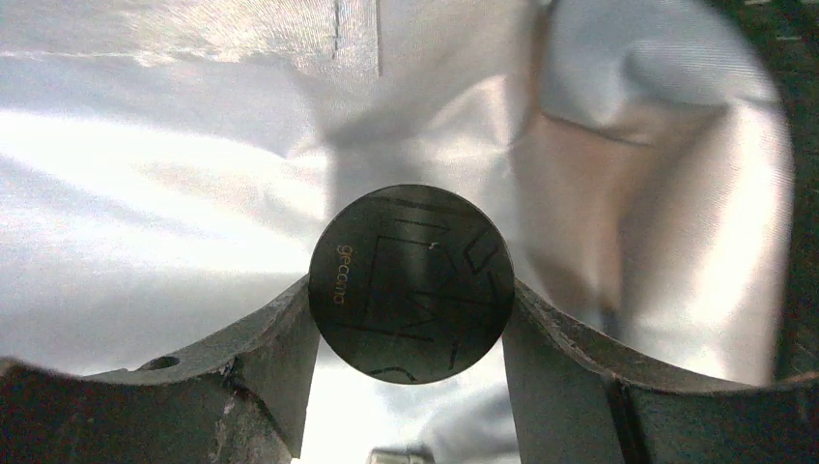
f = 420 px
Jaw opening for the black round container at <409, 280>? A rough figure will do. About 6cm.
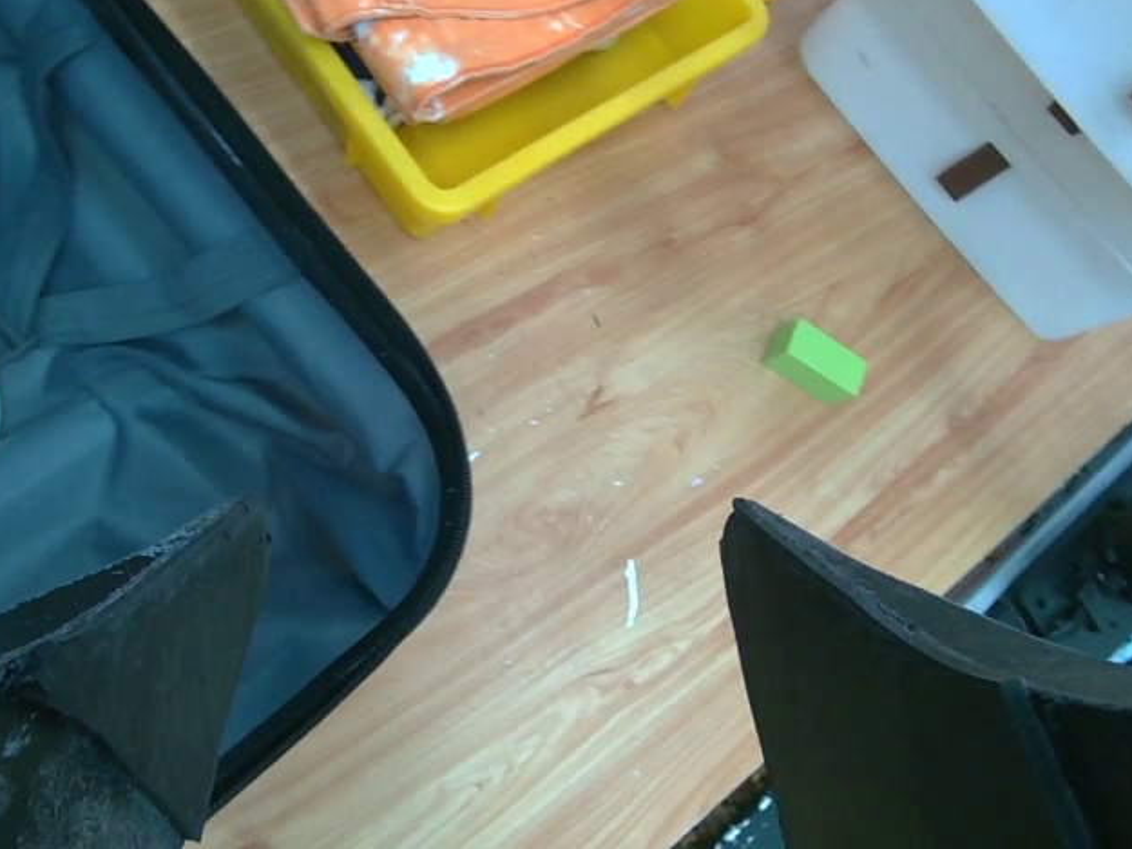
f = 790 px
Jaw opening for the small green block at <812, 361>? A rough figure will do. About 3cm.
